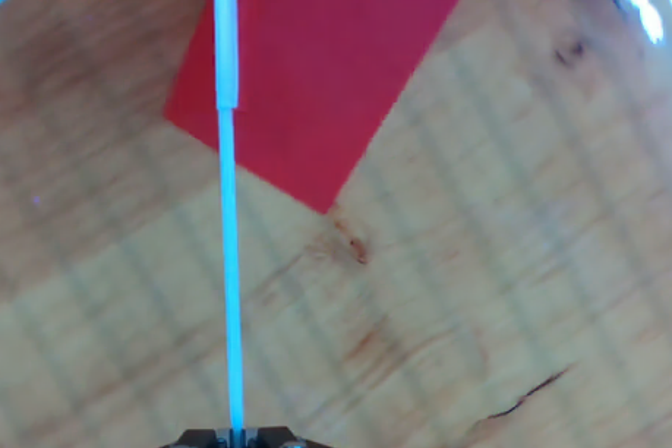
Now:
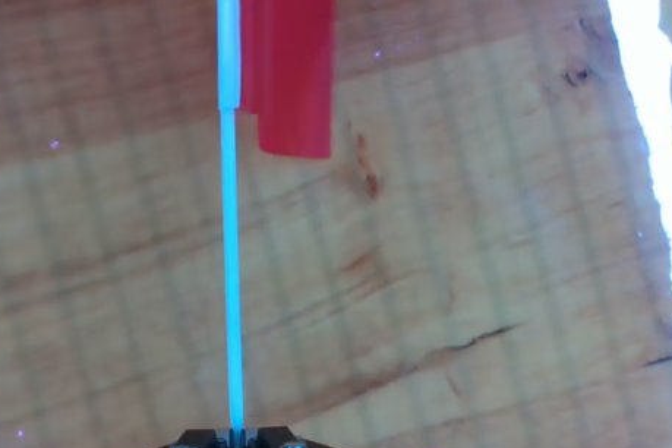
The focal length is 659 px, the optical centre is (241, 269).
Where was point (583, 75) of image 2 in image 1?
[578, 49]
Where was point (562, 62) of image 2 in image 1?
[549, 40]
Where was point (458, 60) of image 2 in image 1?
[424, 75]
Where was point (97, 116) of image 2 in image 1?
[17, 254]
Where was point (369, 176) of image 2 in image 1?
[352, 240]
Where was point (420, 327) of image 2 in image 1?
[454, 399]
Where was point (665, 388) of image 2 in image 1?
out of view
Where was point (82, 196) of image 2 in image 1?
[26, 350]
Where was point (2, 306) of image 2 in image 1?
out of view
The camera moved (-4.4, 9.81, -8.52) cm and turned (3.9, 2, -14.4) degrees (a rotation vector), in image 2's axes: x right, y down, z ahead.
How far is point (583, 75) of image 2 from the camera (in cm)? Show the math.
In image 1: (578, 49)
Lens distortion: small
With the camera's turn undone = (578, 49) rotated by (-3.9, -2, 14.4) degrees = (582, 185)
Disparity in y = 185 - 75 = 110 px
Pixels from centre = 185 - 269 = -84 px
Depth = (focal length * move down - pixels from centre * move ahead) / disparity = (659 * 9.81 - (-84) * (-8.52)) / 110 = (6464.79 - 715.68) / 110 = 5749.11 / 110 = 52.3 cm
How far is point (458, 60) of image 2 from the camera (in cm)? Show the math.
In image 1: (424, 75)
Lens distortion: small
With the camera's turn undone = (424, 75) rotated by (-3.9, -2, 14.4) degrees = (433, 171)
Disparity in y = 171 - 60 = 111 px
Pixels from centre = 171 - 269 = -98 px
Depth = (focal length * move down - pixels from centre * move ahead) / disparity = (659 * 9.81 - (-98) * (-8.52)) / 111 = (6464.79 - 834.96) / 111 = 5629.83 / 111 = 50.7 cm
